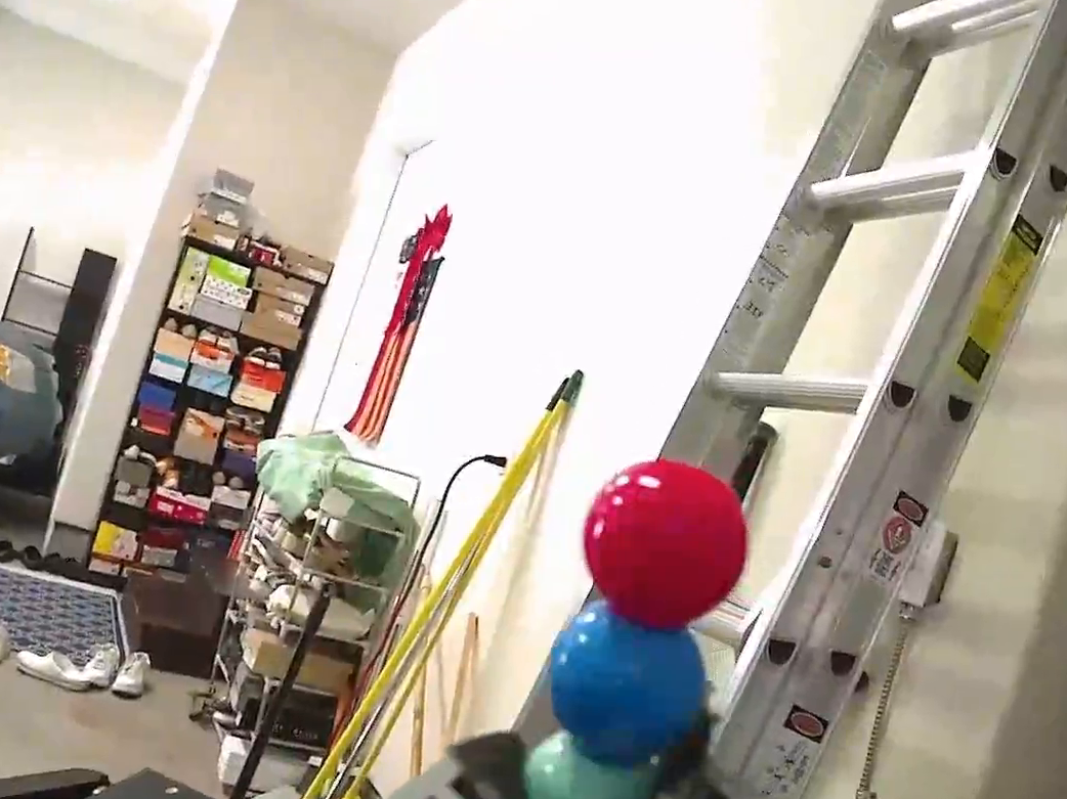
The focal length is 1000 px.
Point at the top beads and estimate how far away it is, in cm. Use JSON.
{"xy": [666, 551], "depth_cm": 9.4}
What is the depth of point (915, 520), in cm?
106.5
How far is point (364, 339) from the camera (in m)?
4.251
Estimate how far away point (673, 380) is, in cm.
200.4
